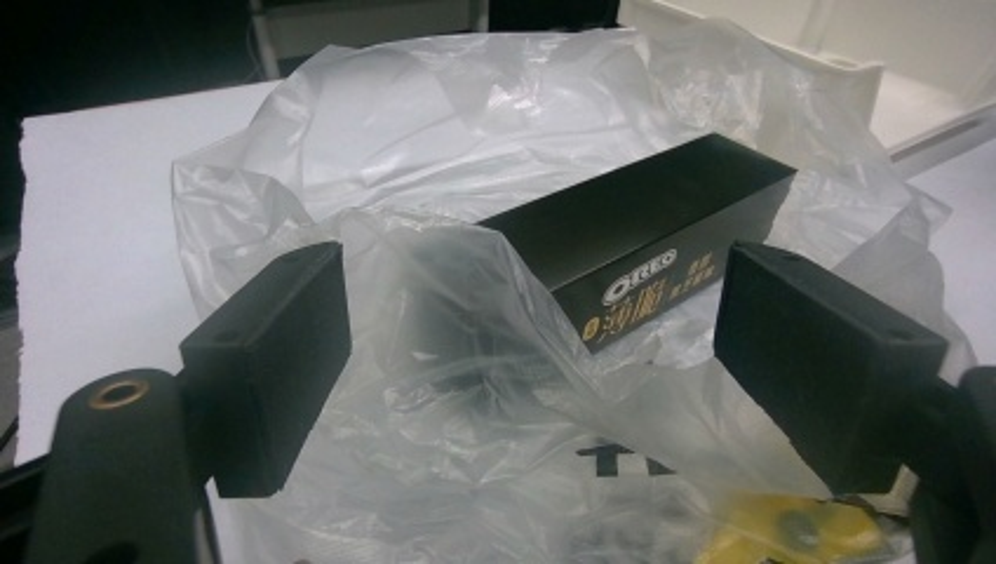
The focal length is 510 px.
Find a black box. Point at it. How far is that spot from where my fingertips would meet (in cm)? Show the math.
Where the fingertips would meet: at (544, 311), depth ≈ 11.2 cm
Black box: at (623, 240), depth ≈ 19.3 cm
Forward = object depth - fingertip depth = 19.3 - 11.2 = 8.1 cm
Right of the fingertips ≈ 3.8 cm
Down from the fingertips ≈ -2.2 cm
Straight-line distance = sqrt(forward^2 + right^2 + down^2) = sqrt(8.1^2 + 3.8^2 + (-2.2)^2) = 9.2 cm
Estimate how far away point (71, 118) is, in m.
0.36
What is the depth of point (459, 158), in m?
0.30
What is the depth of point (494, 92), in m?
0.26
